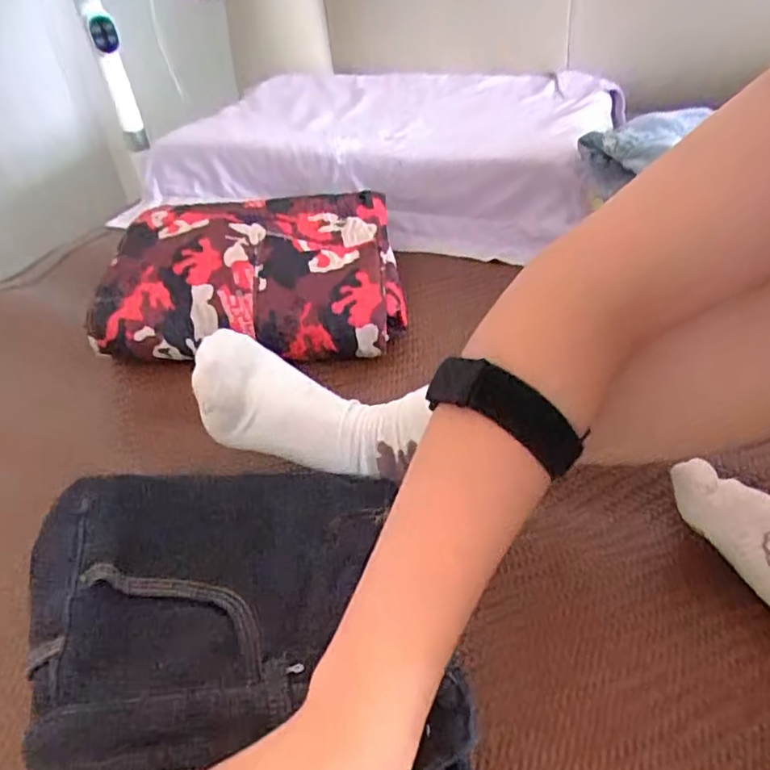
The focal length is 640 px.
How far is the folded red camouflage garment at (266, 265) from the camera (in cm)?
68.5
